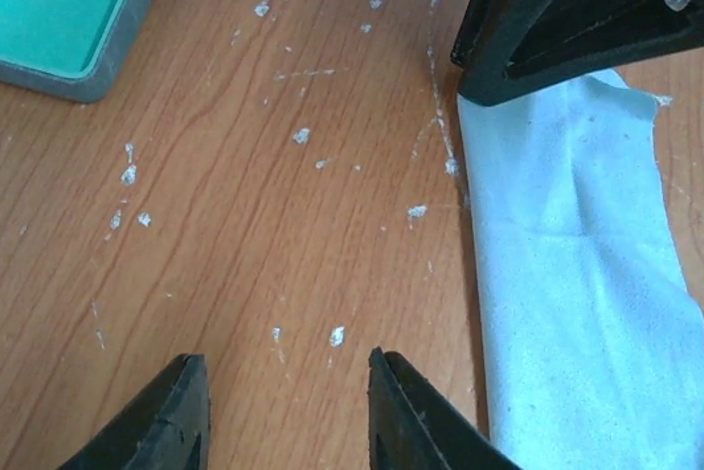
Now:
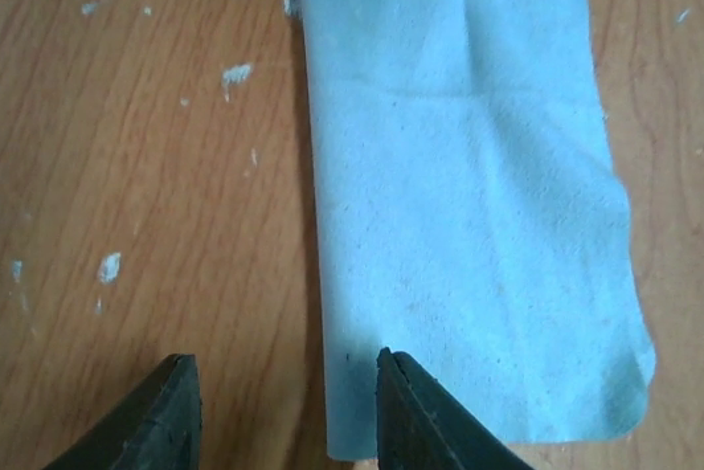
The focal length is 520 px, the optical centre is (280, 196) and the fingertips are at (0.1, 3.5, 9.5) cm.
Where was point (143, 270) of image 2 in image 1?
[359, 339]
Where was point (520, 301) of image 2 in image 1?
[627, 383]
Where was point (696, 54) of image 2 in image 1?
out of view
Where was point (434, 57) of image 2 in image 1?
[554, 208]
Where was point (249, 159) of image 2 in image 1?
[427, 268]
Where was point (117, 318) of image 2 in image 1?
[342, 371]
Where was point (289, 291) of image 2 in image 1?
[457, 360]
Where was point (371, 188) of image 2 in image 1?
[521, 295]
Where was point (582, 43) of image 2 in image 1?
[658, 203]
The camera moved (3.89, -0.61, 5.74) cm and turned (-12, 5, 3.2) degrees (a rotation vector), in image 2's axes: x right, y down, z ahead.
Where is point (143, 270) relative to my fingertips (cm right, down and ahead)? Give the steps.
In image 1: (359, 339)
Lens distortion: small
With the camera's turn undone = (359, 339) rotated by (12, -5, -3.2) degrees = (316, 223)
Parallax in x = 316 - 143 = 173 px
Pixels from centre = 316 - 280 = 36 px
Depth = (focal length * move right - pixels from centre * move ahead) / parallax = (520 * 3.89 - 36 * 5.74) / 173 = (2022.8 - 206.64) / 173 = 1816.16 / 173 = 10.5 cm
Right of the camera = (x - centre x) * depth / focal length = (143 - 280) * 10.5 / 520 = -2.8 cm
Down from the camera = (y - centre y) * depth / focal length = (270 - 196) * 10.5 / 520 = 1.5 cm
Offset = (right, down, depth) - fingertips = (-2.8, 1.5, 10.5) - (0.1, 3.5, 9.5) = (-2.9, -2.0, 1.0) cm
If I closed now, would that point be between the fingertips? no
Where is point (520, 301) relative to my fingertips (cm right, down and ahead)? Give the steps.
In image 1: (627, 383)
Lens distortion: small
With the camera's turn undone = (627, 383) rotated by (12, -5, -3.2) degrees = (557, 245)
Parallax in y = 245 - 301 = -56 px
Pixels from centre = 245 - 196 = 49 px
Depth = (focal length * move down - pixels from centre * move ahead) / parallax = (520 * (-0.61) - 49 * 5.74) / (-56) = (-317.2 - 281.26) / (-56) = -598.46 / (-56) = 10.7 cm
Right of the camera = (x - centre x) * depth / focal length = (520 - 280) * 10.7 / 520 = 4.9 cm
Down from the camera = (y - centre y) * depth / focal length = (301 - 196) * 10.7 / 520 = 2.2 cm
Offset = (right, down, depth) - fingertips = (4.9, 2.2, 10.7) - (0.1, 3.5, 9.5) = (4.8, -1.3, 1.2) cm
If I closed now, would that point be between the fingertips? no
